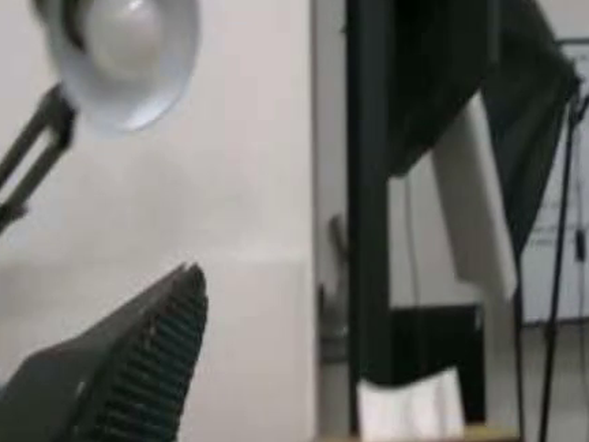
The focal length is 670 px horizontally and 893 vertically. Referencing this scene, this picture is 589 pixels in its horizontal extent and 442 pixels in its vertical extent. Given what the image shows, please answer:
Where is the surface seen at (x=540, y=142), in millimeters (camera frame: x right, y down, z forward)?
(533, -127, 1371)

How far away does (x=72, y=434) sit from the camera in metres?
0.09

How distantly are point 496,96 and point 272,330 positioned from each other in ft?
2.67

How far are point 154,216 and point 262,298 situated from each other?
146 mm

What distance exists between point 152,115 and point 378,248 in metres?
0.44

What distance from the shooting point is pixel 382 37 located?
926mm

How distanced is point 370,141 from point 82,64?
0.46 m

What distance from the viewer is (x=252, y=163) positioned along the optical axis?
785mm

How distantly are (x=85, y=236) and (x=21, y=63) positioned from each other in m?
0.16

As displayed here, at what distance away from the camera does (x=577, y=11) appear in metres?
2.62

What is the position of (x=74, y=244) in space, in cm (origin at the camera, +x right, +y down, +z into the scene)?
(-23.6, 1.9, 78.6)

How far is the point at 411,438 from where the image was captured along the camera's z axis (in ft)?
2.33

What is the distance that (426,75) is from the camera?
1.02 metres

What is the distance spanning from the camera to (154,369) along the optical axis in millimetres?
106

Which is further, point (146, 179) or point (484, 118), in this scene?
point (484, 118)

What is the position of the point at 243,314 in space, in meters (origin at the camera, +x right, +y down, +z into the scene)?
(-0.051, 0.075, 0.737)

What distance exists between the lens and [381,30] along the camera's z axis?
3.046 ft

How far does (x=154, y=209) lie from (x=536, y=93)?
93.1 cm

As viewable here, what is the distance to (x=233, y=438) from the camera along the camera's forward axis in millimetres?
736
